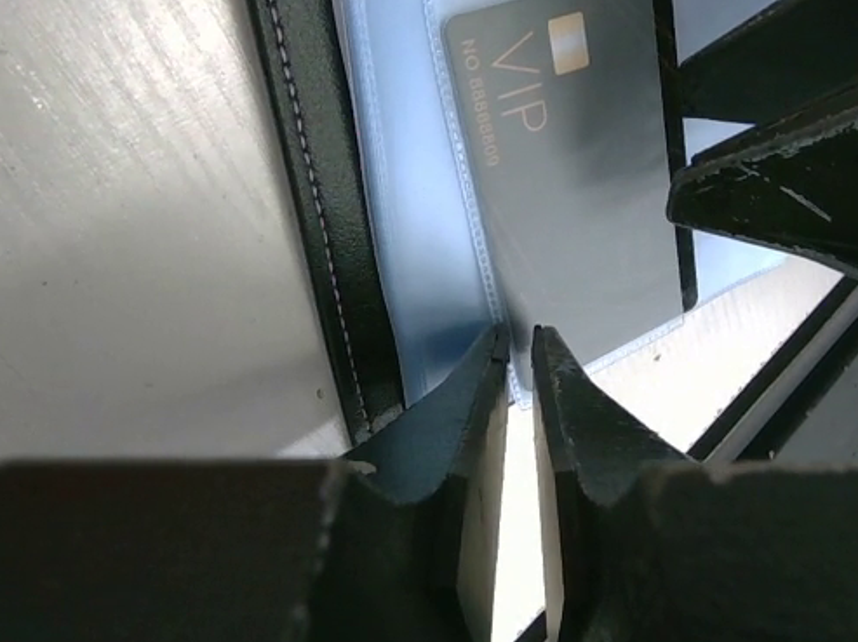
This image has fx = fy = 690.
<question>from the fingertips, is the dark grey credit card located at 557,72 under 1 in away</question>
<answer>No</answer>
